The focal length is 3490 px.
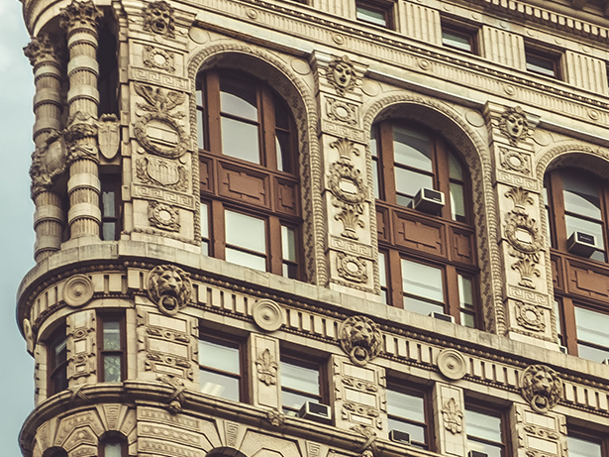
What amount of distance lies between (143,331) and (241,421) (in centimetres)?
293

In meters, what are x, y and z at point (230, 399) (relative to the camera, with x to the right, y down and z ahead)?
(-1.62, 3.73, 76.72)

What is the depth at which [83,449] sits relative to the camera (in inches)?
2946

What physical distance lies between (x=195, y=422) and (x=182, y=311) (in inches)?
116

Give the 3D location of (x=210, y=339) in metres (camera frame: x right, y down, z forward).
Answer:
(-2.08, 2.46, 77.76)

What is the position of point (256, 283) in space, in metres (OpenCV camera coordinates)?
(-1.07, 1.23, 78.89)

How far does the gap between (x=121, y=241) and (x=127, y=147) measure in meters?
2.98

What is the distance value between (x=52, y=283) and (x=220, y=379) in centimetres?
438

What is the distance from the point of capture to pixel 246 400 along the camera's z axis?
76.8 m

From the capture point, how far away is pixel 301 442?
76751 millimetres

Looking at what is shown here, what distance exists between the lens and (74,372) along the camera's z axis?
7624cm

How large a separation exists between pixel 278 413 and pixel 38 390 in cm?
544

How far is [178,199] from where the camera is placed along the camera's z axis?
262 feet

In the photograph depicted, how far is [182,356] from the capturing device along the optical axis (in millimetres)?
76599

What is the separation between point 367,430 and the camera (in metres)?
77.7

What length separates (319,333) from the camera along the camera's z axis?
7886 centimetres

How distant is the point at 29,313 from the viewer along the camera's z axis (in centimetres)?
7900

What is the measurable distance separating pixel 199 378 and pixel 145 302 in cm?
210
